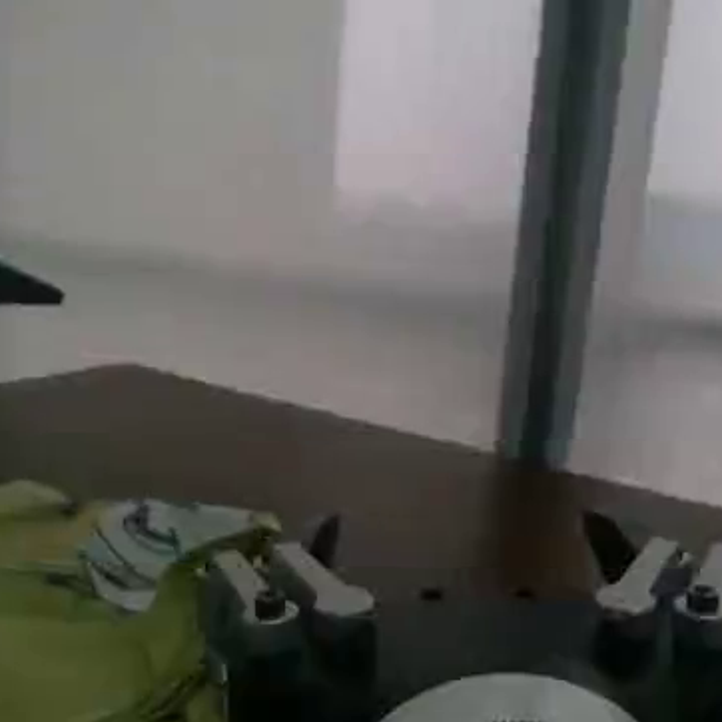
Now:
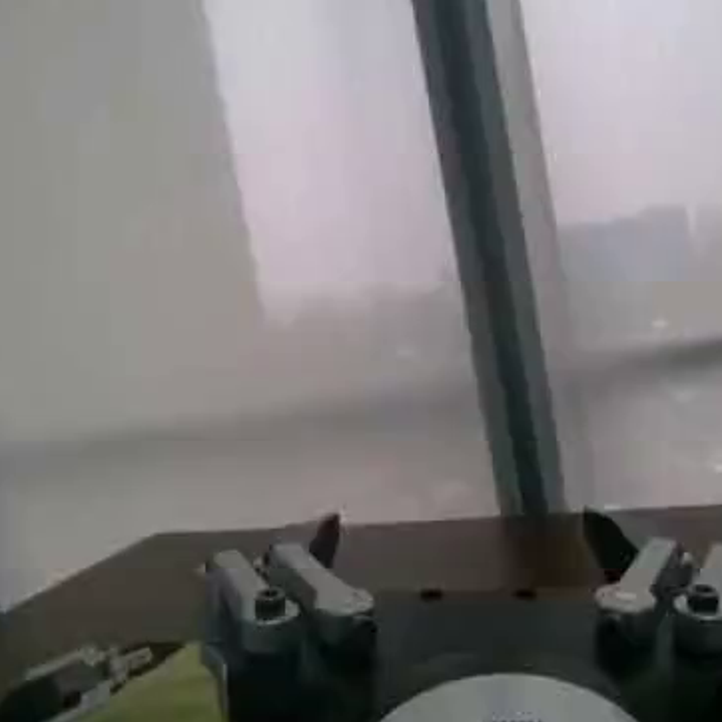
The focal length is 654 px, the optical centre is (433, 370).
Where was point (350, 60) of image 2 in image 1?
out of view
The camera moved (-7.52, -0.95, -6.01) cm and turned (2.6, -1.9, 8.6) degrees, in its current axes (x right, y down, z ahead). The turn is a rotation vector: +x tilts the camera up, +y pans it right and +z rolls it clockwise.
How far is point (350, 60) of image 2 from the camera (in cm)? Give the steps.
Same point in image 1: out of view, so can't triangulate
Depth ≈ 91.5 cm
